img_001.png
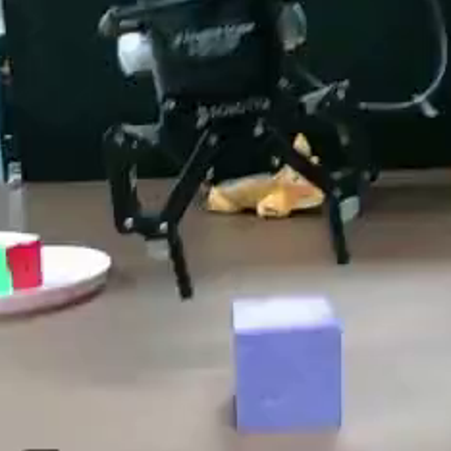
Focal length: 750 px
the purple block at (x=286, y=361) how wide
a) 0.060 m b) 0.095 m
a
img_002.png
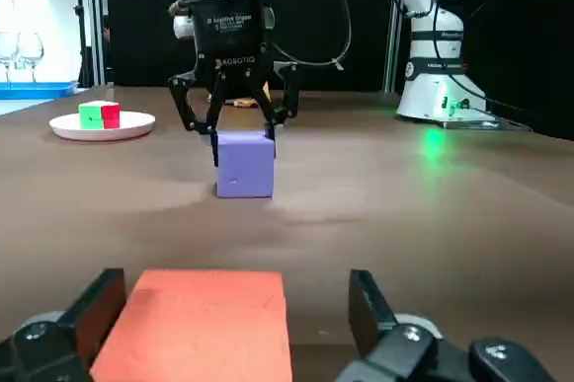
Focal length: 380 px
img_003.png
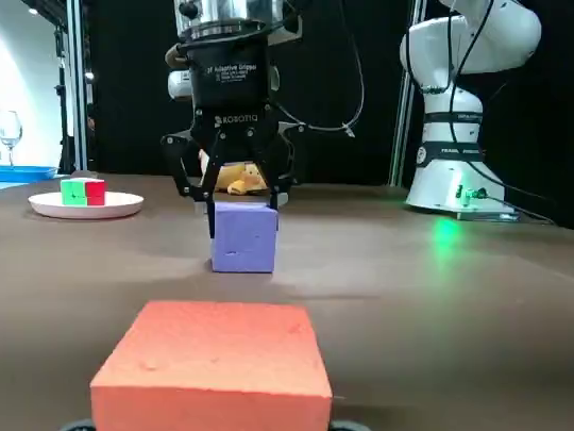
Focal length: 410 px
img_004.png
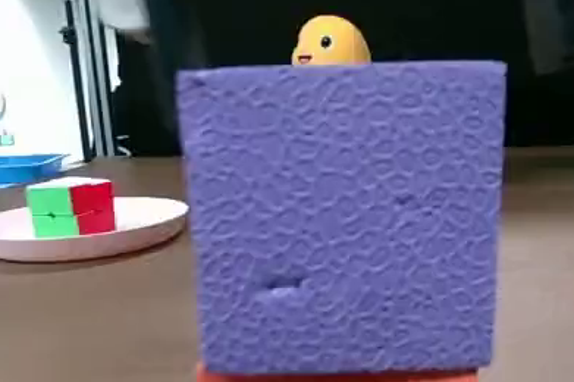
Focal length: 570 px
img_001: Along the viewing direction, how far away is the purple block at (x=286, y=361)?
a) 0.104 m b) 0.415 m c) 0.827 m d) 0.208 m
b
